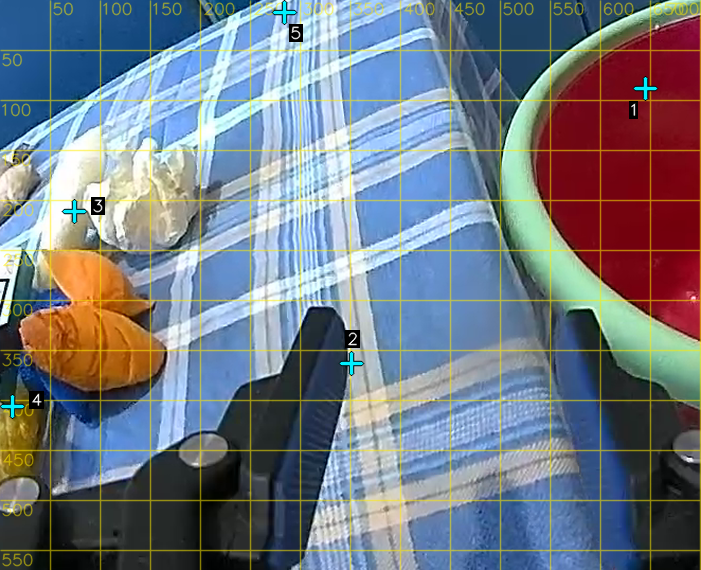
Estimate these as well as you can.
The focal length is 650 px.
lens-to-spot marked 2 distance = 9 in
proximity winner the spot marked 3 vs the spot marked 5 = The spot marked 3
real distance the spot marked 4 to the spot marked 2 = 7 in
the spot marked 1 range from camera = 13 in
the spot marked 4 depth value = 11 in
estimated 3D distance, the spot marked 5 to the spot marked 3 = 9 in
